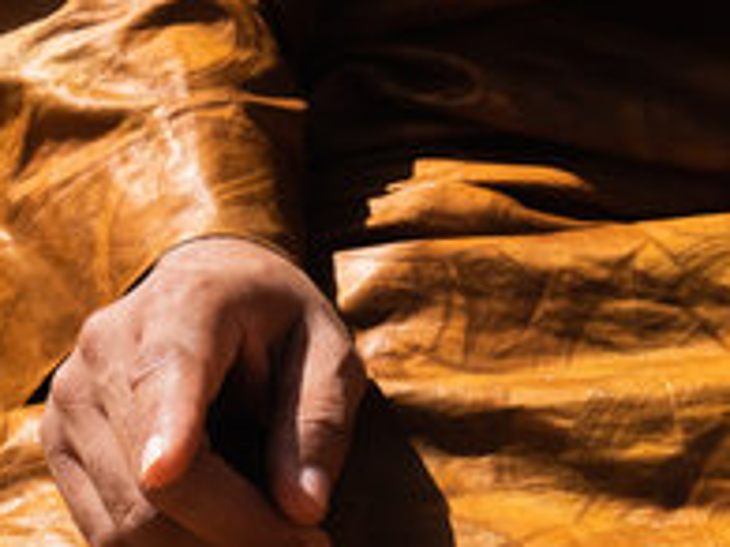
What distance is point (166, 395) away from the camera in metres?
1.97

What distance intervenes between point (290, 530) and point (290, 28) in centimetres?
54

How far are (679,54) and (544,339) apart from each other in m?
0.29

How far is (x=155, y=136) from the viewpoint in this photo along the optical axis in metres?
2.21

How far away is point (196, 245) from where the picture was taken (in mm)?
2128

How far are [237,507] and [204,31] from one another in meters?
0.46

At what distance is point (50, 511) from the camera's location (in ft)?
6.99

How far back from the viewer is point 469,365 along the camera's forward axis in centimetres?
217

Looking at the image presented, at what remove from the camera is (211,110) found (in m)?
2.22

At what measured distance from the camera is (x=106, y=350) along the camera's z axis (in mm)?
2067

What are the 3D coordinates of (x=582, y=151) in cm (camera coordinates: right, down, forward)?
(17, -10, 233)

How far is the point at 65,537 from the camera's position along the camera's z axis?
210cm

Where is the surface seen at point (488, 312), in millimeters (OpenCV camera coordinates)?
(91, 29, 2184)

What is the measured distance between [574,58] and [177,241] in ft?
1.25

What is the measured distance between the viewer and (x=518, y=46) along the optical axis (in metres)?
2.34

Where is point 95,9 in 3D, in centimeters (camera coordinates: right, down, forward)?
(-21, -20, 230)

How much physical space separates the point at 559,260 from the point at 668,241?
3.3 inches

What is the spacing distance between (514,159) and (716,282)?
0.22 metres
